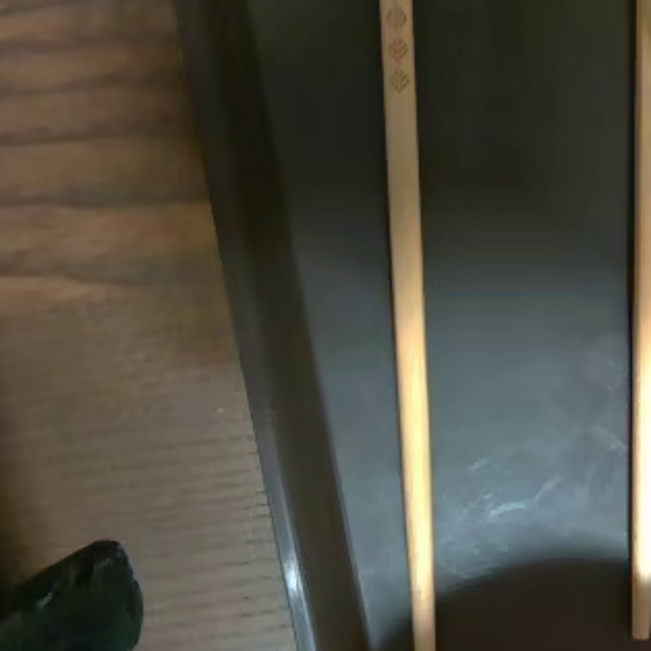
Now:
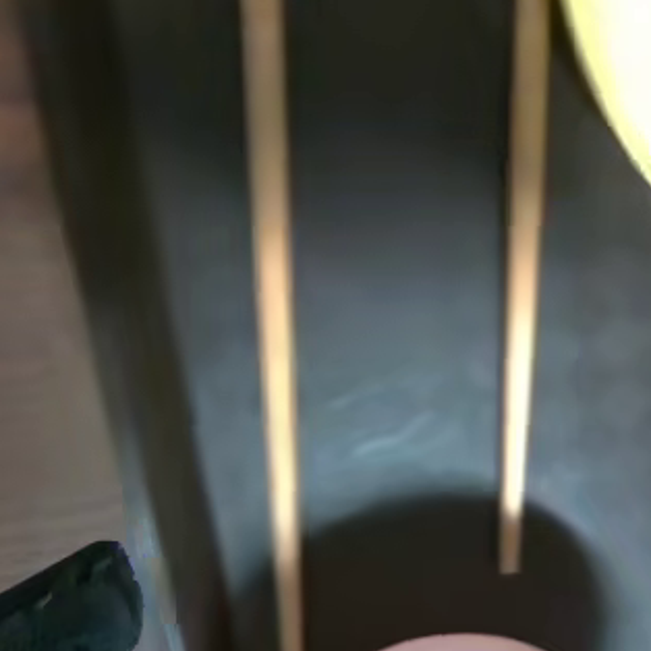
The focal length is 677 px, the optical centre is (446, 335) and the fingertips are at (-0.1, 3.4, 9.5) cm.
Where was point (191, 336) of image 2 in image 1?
[335, 404]
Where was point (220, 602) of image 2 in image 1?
out of view
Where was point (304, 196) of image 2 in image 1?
[436, 279]
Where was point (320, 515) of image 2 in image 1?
[452, 575]
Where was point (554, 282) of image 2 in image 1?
out of view
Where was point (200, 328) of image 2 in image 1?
[344, 400]
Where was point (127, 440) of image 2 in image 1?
[276, 484]
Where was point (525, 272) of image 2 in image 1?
out of view
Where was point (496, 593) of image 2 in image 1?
out of view
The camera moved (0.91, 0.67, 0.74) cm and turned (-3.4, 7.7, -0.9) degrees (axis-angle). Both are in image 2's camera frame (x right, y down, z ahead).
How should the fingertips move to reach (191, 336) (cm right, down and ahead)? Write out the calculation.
In image 1: (335, 404)
Lens distortion: small
Without the rotation = (335, 404) rotated by (3.4, -7.7, 0.9) degrees = (239, 363)
Parallax in x = 239 − 191 = 48 px
Pixels from centre = 239 − 446 = -207 px
Depth = (focal length × move right − pixels from centre × move ahead) / parallax = (677 × 0.91 − (-207) × 0.74) / 48 = (616.07 − (-153.18)) / 48 = 769.25 / 48 = 16.0 cm
Right of the camera = (x − centre x) × depth / focal length = (191 − 446) × 16.0 / 677 = -6.0 cm
Down from the camera = (y − centre y) × depth / focal length = (336 − 335) × 16.0 / 677 = 0.0 cm
Offset = (right, down, depth) − fingertips = (-6.0, 0.0, 16.0) − (-0.1, 3.4, 9.5) = (-5.9, -3.4, 6.5) cm
If I closed now, would that point be between the fingertips? no
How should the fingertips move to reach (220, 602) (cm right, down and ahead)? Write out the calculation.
In image 1: out of view, so can't triangulate
Depth by eye ≈ 16.9 cm
Right of the camera = (x − centre x) × depth / focal length = (220 − 446) × 16.9 / 677 = -5.6 cm
Down from the camera = (y − centre y) × depth / focal length = (602 − 335) × 16.9 / 677 = 6.7 cm
Offset = (right, down, depth) − fingertips = (-5.6, 6.7, 16.9) − (-0.1, 3.4, 9.5) = (-5.5, 3.3, 7.4) cm
If I closed now, would that point be between the fingertips? no
